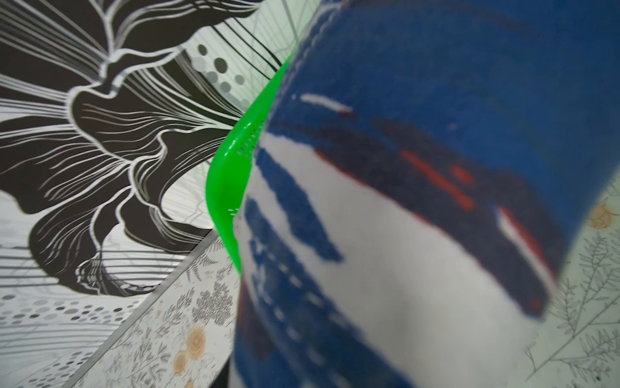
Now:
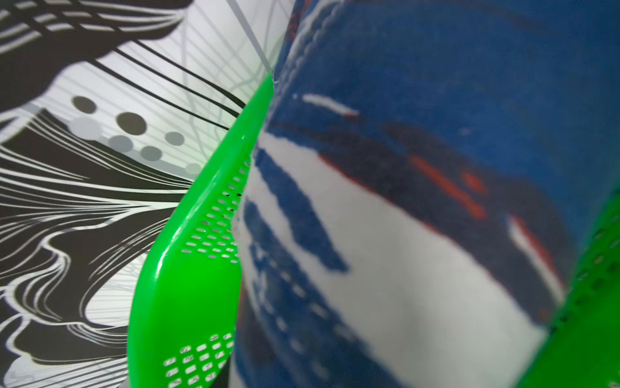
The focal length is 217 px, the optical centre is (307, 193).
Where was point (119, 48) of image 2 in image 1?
[225, 20]
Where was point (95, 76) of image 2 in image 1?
[211, 34]
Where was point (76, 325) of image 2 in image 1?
[154, 209]
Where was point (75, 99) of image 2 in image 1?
[199, 46]
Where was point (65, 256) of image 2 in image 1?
[165, 149]
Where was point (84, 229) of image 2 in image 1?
[179, 131]
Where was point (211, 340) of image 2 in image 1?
hidden
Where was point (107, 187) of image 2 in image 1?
[198, 104]
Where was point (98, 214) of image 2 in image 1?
[189, 123]
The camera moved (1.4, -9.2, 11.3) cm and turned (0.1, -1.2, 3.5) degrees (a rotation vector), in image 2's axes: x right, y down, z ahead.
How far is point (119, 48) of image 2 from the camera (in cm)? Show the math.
Match in image 1: (225, 20)
Lens distortion: small, but non-square pixels can throw off triangulation
Depth ≈ 12.4 cm
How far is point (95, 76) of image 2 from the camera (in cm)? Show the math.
Match in image 1: (211, 34)
Lens distortion: small, but non-square pixels can throw off triangulation
Depth ≈ 12.6 cm
